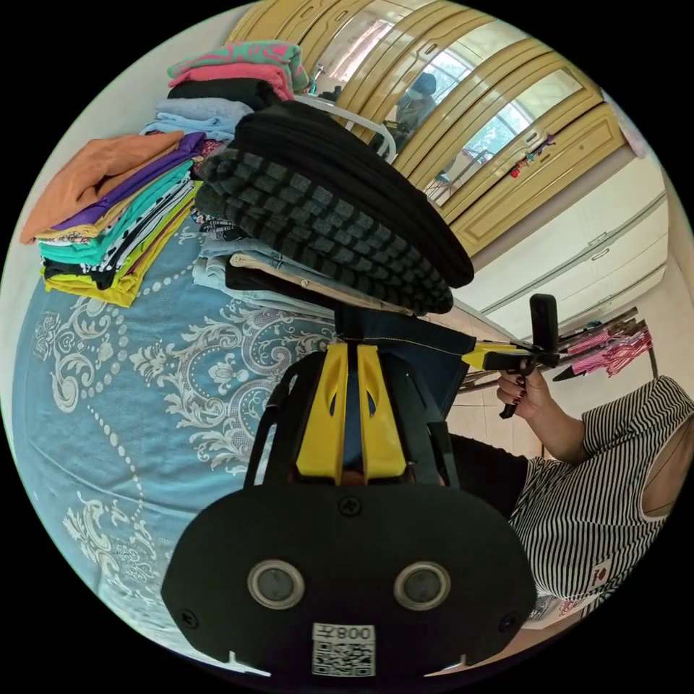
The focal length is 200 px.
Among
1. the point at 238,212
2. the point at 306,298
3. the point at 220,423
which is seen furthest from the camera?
the point at 306,298

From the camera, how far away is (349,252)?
0.983 feet

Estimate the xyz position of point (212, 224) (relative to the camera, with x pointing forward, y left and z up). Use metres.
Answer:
(0.254, 0.237, 0.218)

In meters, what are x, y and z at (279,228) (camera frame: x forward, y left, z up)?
(0.253, 0.107, 0.181)

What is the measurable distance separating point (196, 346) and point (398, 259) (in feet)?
1.378

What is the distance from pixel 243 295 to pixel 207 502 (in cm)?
42.0

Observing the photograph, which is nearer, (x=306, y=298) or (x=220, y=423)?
(x=220, y=423)

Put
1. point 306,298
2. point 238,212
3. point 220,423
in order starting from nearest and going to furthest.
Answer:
point 238,212 < point 220,423 < point 306,298

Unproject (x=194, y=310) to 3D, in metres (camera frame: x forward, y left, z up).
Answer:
(0.353, 0.339, 0.091)

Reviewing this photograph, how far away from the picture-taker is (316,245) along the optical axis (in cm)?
28.1

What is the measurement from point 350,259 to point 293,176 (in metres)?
0.155

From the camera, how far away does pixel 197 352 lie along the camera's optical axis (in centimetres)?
33.4

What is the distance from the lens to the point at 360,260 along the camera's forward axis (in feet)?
1.028

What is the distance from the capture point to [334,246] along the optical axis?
0.287m

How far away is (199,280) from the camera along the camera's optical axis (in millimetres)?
348

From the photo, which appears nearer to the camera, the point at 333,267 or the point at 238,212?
the point at 238,212

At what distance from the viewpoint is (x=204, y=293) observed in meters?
0.373

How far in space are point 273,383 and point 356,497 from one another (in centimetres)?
35.6

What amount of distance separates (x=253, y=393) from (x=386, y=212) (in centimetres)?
39.4

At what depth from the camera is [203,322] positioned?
0.356 meters

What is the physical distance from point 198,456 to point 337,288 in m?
0.422

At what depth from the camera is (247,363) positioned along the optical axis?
0.375m
